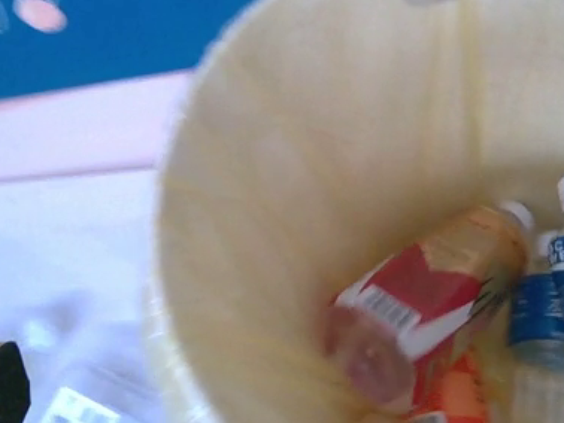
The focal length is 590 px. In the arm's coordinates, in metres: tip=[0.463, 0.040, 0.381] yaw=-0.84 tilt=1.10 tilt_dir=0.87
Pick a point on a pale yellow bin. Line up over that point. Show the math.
Pale yellow bin: at (427, 73)
Spot straight below the gripper: below the image
Error right in the image ≈ 0.025 m
Error up in the image ≈ 0.200 m
Image right, in the arm's axes = (cos(yaw), sin(yaw)) = (cos(-0.84), sin(-0.84)) = (0.667, -0.745)
Image up, in the arm's axes = (-sin(yaw), cos(yaw)) = (0.745, 0.667)
Move = error right × image right + error up × image up = 0.025 × (0.667, -0.745) + 0.200 × (0.745, 0.667) = (0.166, 0.115) m
Goal = tip + move = (0.463, 0.040) + (0.166, 0.115) = (0.629, 0.155) m
Distance to move = √(0.166² + 0.115²) = 0.202 m
Lined up to begin with (within 0.02 m)? 0.202 ≥ 0.02, so no
